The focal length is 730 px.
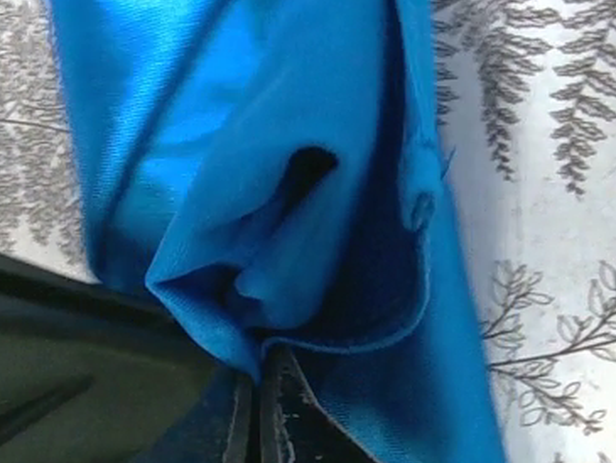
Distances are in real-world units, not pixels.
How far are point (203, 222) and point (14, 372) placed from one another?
0.046 m

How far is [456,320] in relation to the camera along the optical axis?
0.141 meters

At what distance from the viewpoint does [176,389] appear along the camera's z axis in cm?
14.1

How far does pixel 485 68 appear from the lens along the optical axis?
139 millimetres

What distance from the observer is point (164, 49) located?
0.161 m

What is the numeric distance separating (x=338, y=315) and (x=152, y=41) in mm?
73

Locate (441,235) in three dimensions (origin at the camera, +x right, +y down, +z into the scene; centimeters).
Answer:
(2.5, 0.1, 14.1)

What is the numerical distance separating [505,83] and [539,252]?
3.2 cm

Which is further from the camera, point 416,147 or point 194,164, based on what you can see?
point 194,164

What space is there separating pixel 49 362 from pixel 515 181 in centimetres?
9.3

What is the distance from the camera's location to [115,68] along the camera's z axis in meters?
0.165

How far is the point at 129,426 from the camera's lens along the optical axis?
142 mm

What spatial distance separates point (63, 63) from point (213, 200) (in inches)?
2.79

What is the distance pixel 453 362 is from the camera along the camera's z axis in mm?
140

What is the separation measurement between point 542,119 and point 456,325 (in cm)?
4.1

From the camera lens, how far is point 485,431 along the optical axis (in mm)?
141

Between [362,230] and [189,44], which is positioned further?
[189,44]

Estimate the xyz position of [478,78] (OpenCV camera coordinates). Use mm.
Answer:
(31, -28, 140)

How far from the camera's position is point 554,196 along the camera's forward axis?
13.5 cm

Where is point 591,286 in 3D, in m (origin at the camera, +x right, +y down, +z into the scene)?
(0.051, 0.010, 0.134)

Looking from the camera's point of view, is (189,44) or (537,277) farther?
(189,44)
